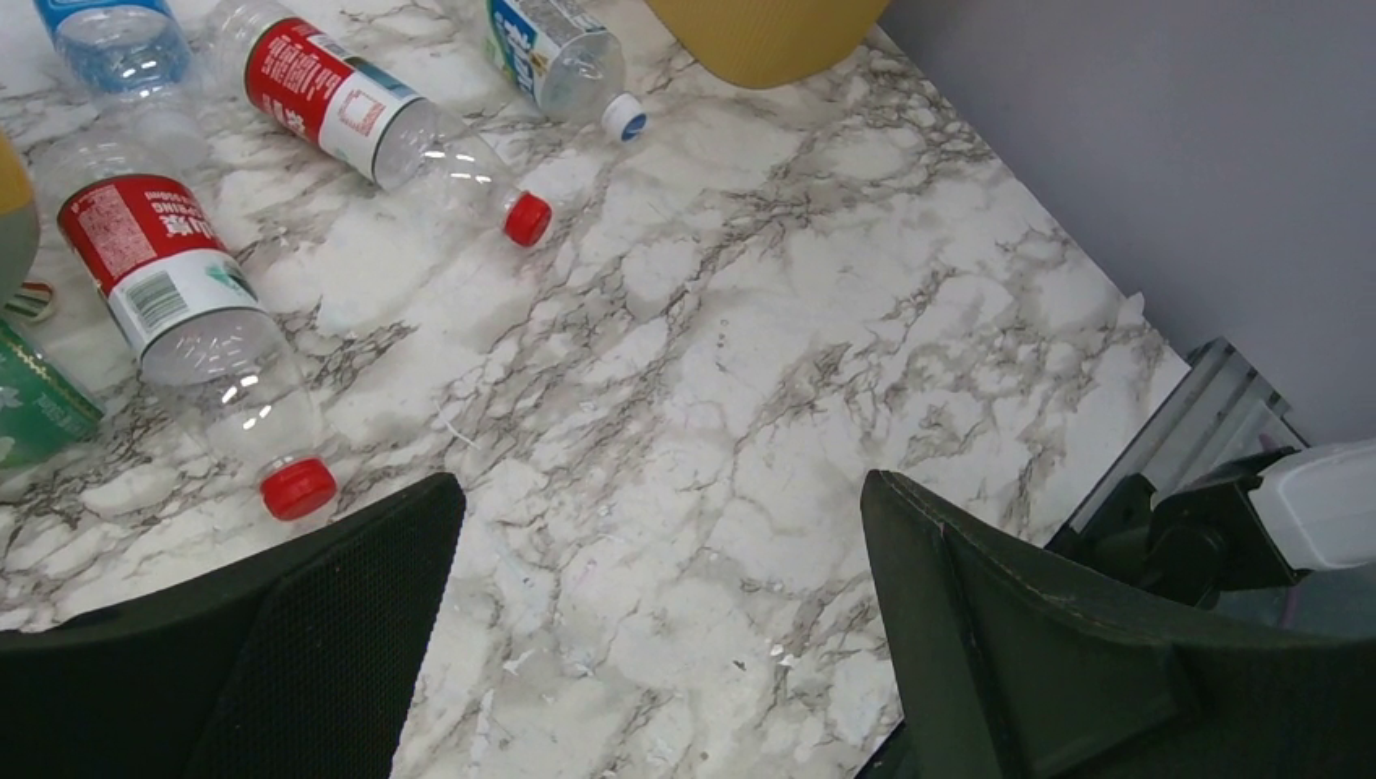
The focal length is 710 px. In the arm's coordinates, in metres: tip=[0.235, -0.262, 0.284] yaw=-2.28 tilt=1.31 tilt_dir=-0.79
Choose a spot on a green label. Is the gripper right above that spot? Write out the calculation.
Green label: at (49, 414)
Spot straight below the gripper: (531, 627)
Gap right in the image ≈ -0.229 m
Gap up in the image ≈ 0.081 m
Image right, in the arm's axes = (cos(yaw), sin(yaw)) = (cos(-2.28), sin(-2.28)) = (-0.651, -0.759)
Image up, in the arm's axes = (-sin(yaw), cos(yaw)) = (0.759, -0.651)
Move = gap right * image right + gap up * image up = -0.229 * (-0.651, -0.759) + 0.081 * (0.759, -0.651) = (0.211, 0.121) m
Goal = tip + move = (0.235, -0.262) + (0.211, 0.121) = (0.446, -0.141) m
Length of the move = sqrt(0.211^2 + 0.121^2) = 0.243 m
Lined up (within 0.02 m)? 0.243 >= 0.02, so no
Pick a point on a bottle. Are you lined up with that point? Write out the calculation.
Bottle: at (317, 88)
Spot straight below the gripper: (531, 627)
Gap right in the image ≈ -0.158 m
Gap up in the image ≈ 0.294 m
Image right, in the arm's axes = (cos(yaw), sin(yaw)) = (cos(-2.28), sin(-2.28)) = (-0.651, -0.759)
Image up, in the arm's axes = (-sin(yaw), cos(yaw)) = (0.759, -0.651)
Move = gap right * image right + gap up * image up = -0.158 * (-0.651, -0.759) + 0.294 * (0.759, -0.651) = (0.326, -0.071) m
Goal = tip + move = (0.235, -0.262) + (0.326, -0.071) = (0.561, -0.333) m
Length of the move = sqrt(0.326^2 + (-0.071)^2) = 0.334 m
Lined up (within 0.02 m)? 0.334 >= 0.02, so no
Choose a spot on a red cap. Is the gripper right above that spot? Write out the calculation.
Red cap: at (299, 487)
Spot straight below the gripper: (531, 627)
Gap right in the image ≈ -0.121 m
Gap up in the image ≈ 0.056 m
Image right, in the arm's axes = (cos(yaw), sin(yaw)) = (cos(-2.28), sin(-2.28)) = (-0.651, -0.759)
Image up, in the arm's axes = (-sin(yaw), cos(yaw)) = (0.759, -0.651)
Move = gap right * image right + gap up * image up = -0.121 * (-0.651, -0.759) + 0.056 * (0.759, -0.651) = (0.121, 0.055) m
Goal = tip + move = (0.235, -0.262) + (0.121, 0.055) = (0.356, -0.207) m
Length of the move = sqrt(0.121^2 + 0.055^2) = 0.133 m
Lined up (within 0.02 m)? 0.133 >= 0.02, so no
